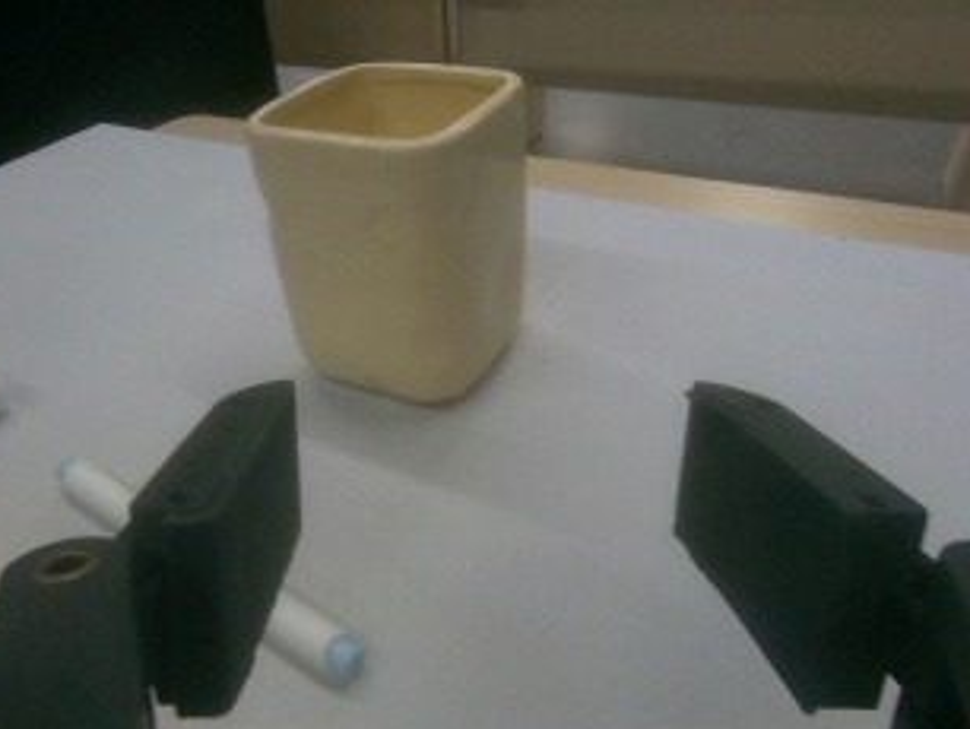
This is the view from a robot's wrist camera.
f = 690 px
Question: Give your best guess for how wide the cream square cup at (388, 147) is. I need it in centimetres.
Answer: 9.9

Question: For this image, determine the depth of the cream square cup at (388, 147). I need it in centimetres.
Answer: 21.7

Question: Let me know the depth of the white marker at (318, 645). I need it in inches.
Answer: 7.6

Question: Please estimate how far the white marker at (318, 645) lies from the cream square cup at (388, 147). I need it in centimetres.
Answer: 15.1

